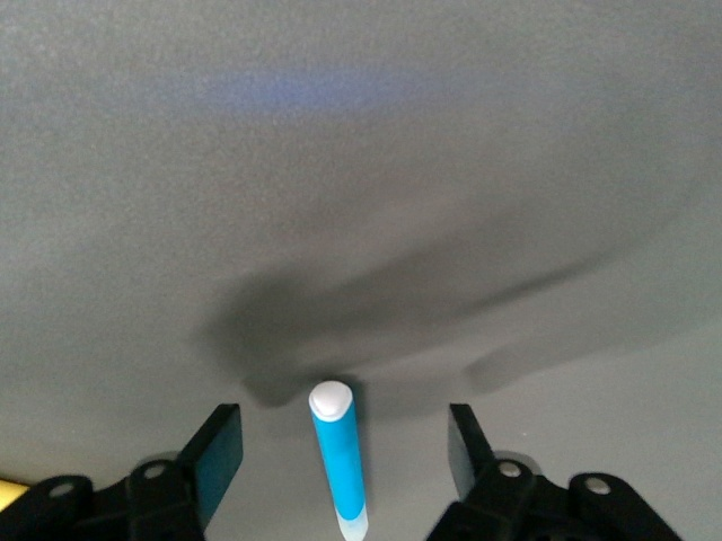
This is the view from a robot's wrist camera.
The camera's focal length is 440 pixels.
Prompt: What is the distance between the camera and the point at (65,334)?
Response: Approximately 12.9 centimeters

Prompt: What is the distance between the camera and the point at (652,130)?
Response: Approximately 10.0 centimeters

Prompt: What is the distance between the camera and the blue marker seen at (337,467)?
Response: Approximately 17.0 centimeters

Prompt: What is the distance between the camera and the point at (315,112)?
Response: Approximately 9.1 centimeters

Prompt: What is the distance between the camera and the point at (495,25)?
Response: Approximately 8.3 centimeters

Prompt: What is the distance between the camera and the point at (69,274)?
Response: Approximately 11.4 centimeters

